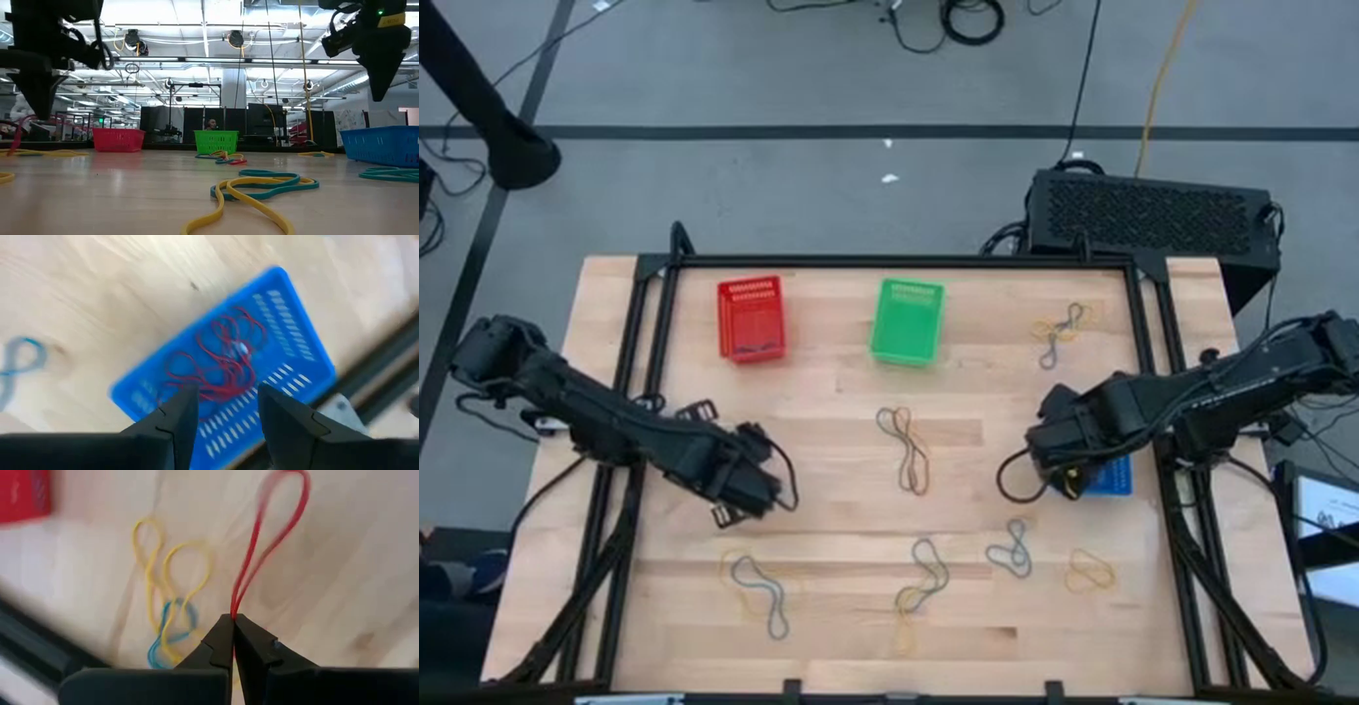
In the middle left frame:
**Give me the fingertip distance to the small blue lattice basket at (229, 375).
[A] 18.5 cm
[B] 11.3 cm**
[B]

